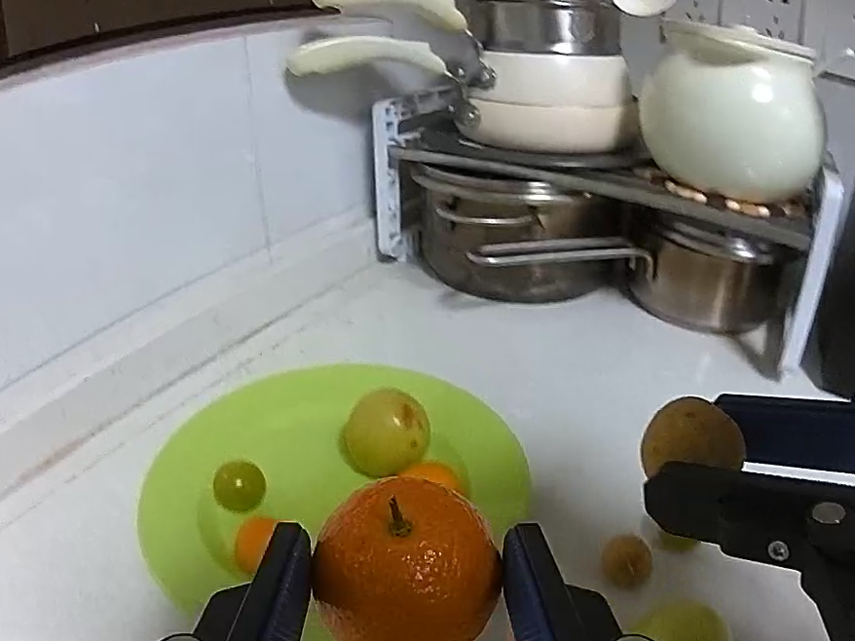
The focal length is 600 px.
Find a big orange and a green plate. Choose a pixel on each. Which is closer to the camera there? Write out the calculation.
Big orange: at (404, 575), depth ~ 10.7 cm
Green plate: at (285, 421), depth ~ 38.5 cm
Compare the depths: 10.7 < 38.5
Closer: big orange
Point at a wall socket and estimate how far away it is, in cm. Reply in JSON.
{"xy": [766, 3], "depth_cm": 41.1}
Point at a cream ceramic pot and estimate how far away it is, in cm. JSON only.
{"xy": [729, 104], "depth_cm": 33.4}
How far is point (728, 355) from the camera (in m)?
0.450
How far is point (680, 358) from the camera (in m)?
0.447
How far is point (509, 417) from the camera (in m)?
0.395
